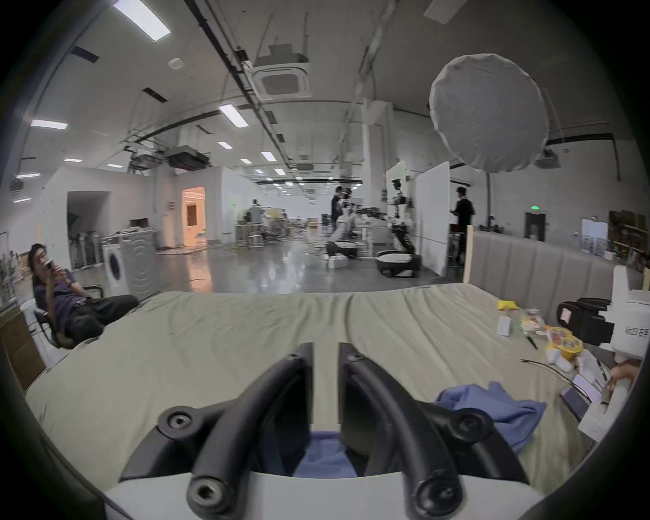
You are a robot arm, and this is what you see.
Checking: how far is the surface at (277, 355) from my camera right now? Around 0.50 meters.
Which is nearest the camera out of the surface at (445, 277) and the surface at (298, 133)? The surface at (445, 277).
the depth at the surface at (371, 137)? Around 5.33 meters.
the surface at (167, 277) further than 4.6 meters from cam No.
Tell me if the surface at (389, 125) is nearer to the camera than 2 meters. No.
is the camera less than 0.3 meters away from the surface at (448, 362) No.
